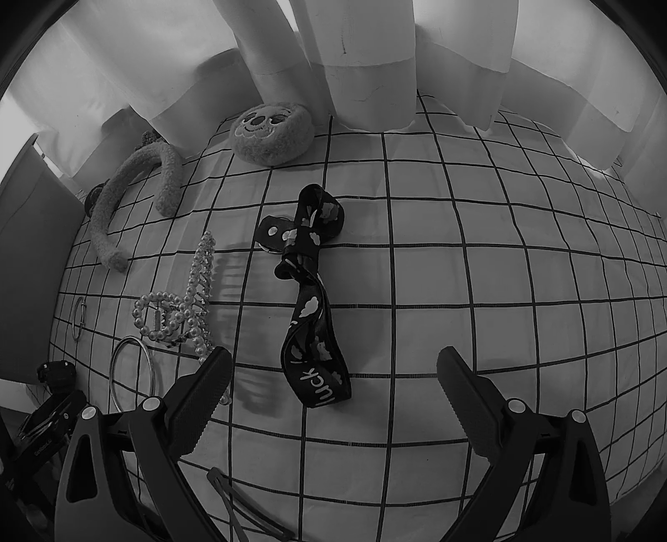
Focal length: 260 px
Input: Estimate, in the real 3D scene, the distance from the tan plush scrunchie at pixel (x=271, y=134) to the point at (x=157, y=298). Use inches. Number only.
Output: 5.5
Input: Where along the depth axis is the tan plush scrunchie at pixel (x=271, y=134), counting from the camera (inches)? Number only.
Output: 6.4
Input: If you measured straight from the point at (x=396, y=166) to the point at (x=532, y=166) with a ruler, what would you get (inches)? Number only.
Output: 5.3
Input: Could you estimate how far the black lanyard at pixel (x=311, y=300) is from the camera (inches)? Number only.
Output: 5.2
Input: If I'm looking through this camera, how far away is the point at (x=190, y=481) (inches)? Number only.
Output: 4.5
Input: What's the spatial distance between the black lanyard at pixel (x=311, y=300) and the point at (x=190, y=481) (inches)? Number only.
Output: 6.1
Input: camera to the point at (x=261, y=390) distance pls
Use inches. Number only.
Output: 5.3
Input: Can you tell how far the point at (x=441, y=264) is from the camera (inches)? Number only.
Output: 5.8
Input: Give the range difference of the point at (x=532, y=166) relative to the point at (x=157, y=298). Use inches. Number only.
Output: 1.2
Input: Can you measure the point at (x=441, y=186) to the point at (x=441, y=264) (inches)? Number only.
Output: 2.5
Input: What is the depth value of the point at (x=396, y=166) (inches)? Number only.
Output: 7.0
